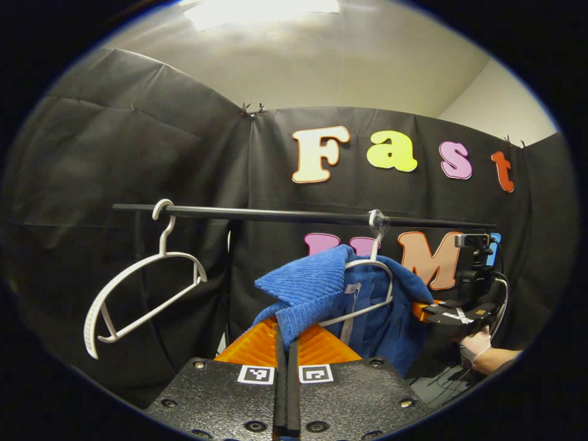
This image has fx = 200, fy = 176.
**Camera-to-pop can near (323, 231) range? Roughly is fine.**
No pop can in view, so I can't say.

